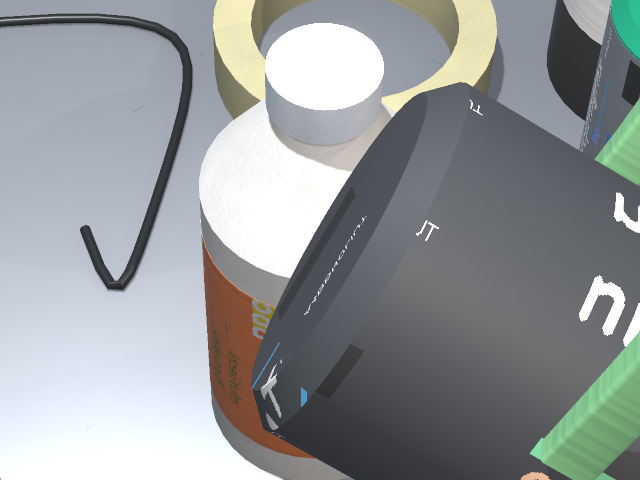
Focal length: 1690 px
[request] Can you tell how far the point at x=439, y=10 is from the camera (cm)? Format: JSON
[reply] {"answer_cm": 64.0}
[request] What's the z-distance of the point at x=144, y=469 from the camera (cm)? Format: JSON
[reply] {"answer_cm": 53.0}
[request] Give the depth of the point at x=244, y=247 relative to the camera. Measure in cm. Format: JSON
[reply] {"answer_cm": 44.7}
[request] Quick one: depth of the point at x=309, y=359 (cm)? Format: JSON
[reply] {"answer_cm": 31.8}
